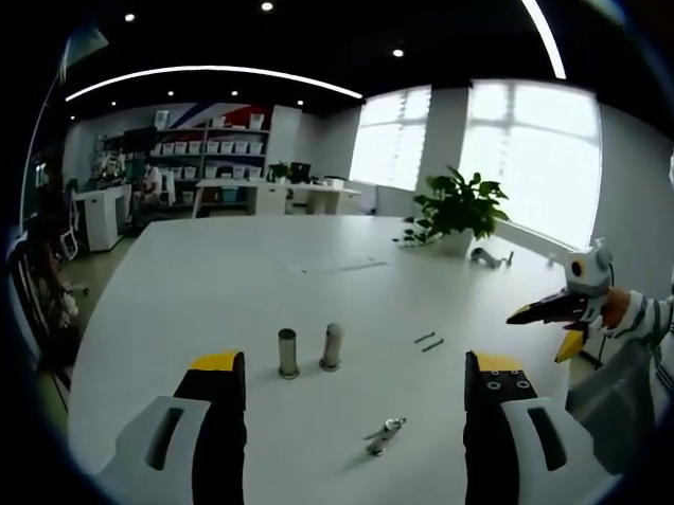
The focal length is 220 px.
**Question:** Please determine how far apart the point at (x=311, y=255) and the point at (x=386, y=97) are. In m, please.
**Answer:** 4.06 m

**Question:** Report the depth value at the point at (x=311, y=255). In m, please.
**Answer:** 0.61 m

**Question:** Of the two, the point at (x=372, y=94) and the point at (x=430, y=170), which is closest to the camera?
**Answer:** The point at (x=430, y=170)

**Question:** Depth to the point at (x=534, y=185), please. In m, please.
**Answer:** 1.57 m

